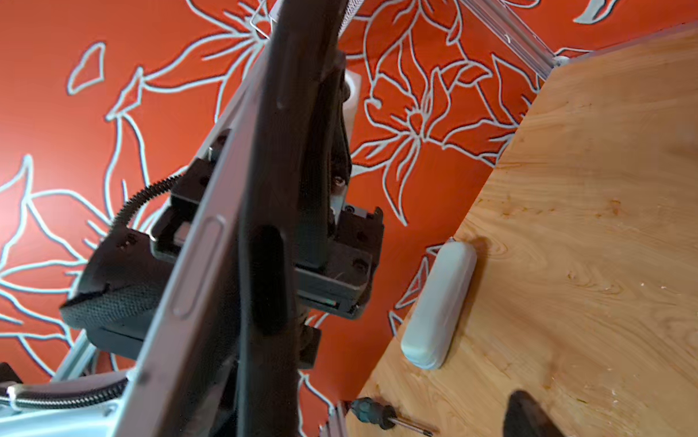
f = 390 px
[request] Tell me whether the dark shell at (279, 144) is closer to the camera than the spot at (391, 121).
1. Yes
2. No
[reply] 1
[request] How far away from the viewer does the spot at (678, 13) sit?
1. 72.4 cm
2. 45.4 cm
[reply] 2
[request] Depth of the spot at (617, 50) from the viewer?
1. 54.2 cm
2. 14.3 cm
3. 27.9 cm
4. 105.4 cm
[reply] 1
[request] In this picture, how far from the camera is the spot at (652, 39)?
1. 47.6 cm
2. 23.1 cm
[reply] 1
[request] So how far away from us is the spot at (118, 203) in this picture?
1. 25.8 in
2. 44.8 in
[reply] 1
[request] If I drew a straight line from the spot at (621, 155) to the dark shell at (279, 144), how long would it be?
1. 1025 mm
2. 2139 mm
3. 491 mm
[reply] 3
